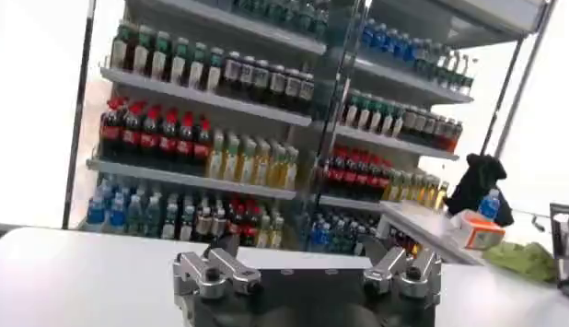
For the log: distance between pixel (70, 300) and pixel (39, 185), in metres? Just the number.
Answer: 1.67
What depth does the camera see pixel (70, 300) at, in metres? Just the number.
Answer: 0.39
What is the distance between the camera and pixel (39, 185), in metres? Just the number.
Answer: 1.66
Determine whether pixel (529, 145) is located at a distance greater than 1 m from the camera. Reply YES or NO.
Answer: YES
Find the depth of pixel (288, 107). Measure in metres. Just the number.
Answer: 1.46
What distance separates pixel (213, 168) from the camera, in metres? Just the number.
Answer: 1.34
